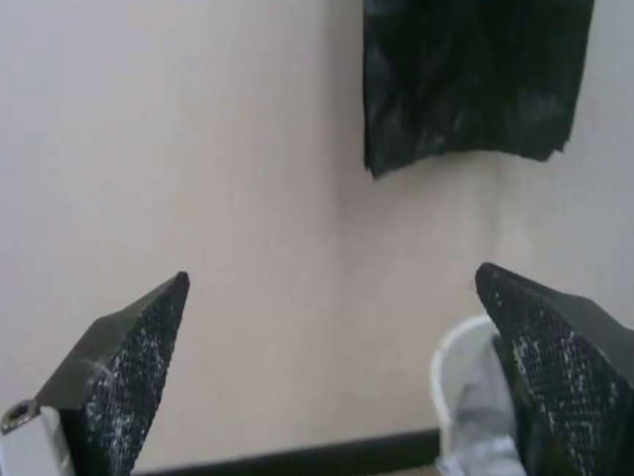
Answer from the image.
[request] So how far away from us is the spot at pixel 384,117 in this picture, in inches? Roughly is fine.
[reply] 16 inches from the camera.
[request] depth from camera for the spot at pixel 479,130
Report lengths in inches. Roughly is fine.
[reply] Close to 19 inches.
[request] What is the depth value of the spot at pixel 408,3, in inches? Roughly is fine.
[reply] About 16 inches from the camera.
